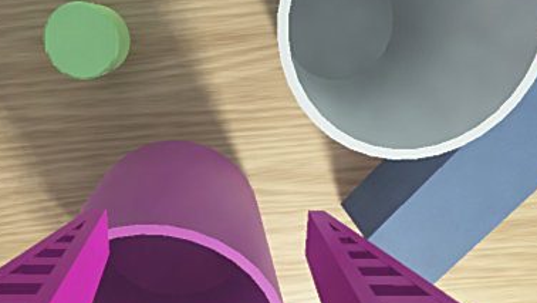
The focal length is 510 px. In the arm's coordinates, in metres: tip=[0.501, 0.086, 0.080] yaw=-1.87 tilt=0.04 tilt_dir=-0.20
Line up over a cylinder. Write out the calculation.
Cylinder: at (85, 40)
Where the gripper would land: (209, 126)
Gap right in the image ≈ -0.051 m
Gap up in the image ≈ 0.041 m
Image right, in the arm's axes = (cos(yaw), sin(yaw)) = (cos(-1.87), sin(-1.87)) = (-0.295, -0.956)
Image up, in the arm's axes = (-sin(yaw), cos(yaw)) = (0.956, -0.295)
Move = gap right × image right + gap up × image up = -0.051 × (-0.295, -0.956) + 0.041 × (0.956, -0.295) = (0.054, 0.037) m
New position = tip + move = (0.501, 0.086) + (0.054, 0.037) = (0.555, 0.123) m
Distance to move = √(0.054² + 0.037²) = 0.065 m
Lined up before the move (within 0.02 m)? 0.065 ≥ 0.02, so no
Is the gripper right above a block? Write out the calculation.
Block: at (473, 178)
Where the gripper would land: (209, 126)
Gap right in the image ≈ 0.109 m
Gap up in the image ≈ -0.011 m
Image right, in the arm's axes = (cos(yaw), sin(yaw)) = (cos(-1.87), sin(-1.87)) = (-0.295, -0.956)
Image up, in the arm's axes = (-sin(yaw), cos(yaw)) = (0.956, -0.295)
Move = gap right × image right + gap up × image up = 0.109 × (-0.295, -0.956) + (-0.011) × (0.956, -0.295) = (-0.043, -0.101) m
New position = tip + move = (0.501, 0.086) + (-0.043, -0.101) = (0.458, -0.015) m
Distance to move = √((-0.043)² + (-0.101)²) = 0.110 m
Lined up (within 0.02 m)? 0.110 ≥ 0.02, so no
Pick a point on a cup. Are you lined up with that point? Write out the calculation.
Cup: at (418, 10)
Where the gripper would land: (209, 126)
Gap right in the image ≈ 0.086 m
Gap up in the image ≈ 0.055 m
Image right, in the arm's axes = (cos(yaw), sin(yaw)) = (cos(-1.87), sin(-1.87)) = (-0.295, -0.956)
Image up, in the arm's axes = (-sin(yaw), cos(yaw)) = (0.956, -0.295)
Move = gap right × image right + gap up × image up = 0.086 × (-0.295, -0.956) + 0.055 × (0.956, -0.295) = (0.027, -0.098) m
New position = tip + move = (0.501, 0.086) + (0.027, -0.098) = (0.528, -0.012) m
Distance to move = √(0.027² + (-0.098)²) = 0.102 m
Lined up (within 0.02 m)? 0.102 ≥ 0.02, so no
